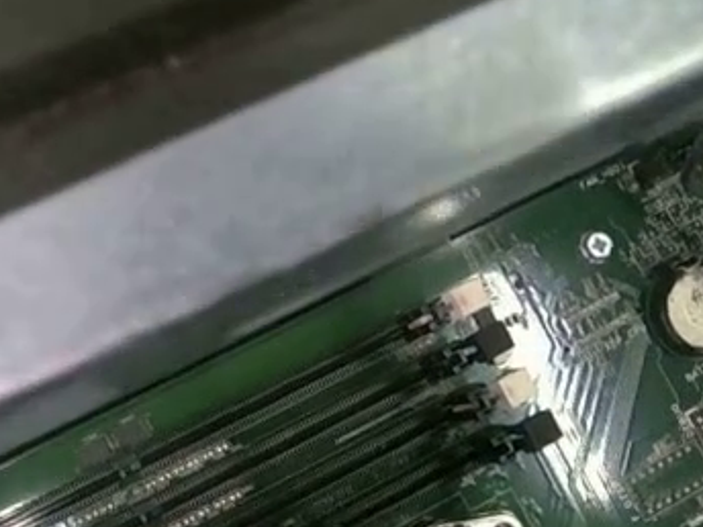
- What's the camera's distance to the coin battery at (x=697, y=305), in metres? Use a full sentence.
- The coin battery at (x=697, y=305) has a depth from the camera of 0.193 metres.
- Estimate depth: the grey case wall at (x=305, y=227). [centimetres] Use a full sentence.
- Relative to the camera, the grey case wall at (x=305, y=227) sits at a depth of 3.3 centimetres.
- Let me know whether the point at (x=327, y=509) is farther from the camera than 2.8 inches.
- Yes.
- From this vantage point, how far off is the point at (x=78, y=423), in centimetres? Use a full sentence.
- In camera coordinates, the point at (x=78, y=423) has a depth of 17.1 centimetres.
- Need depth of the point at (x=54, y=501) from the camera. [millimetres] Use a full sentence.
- Measured from the camera, the point at (x=54, y=501) is 167 millimetres away.
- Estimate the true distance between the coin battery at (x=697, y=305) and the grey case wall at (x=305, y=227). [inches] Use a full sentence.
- The distance separating the coin battery at (x=697, y=305) and the grey case wall at (x=305, y=227) is roughly 7.1 inches.
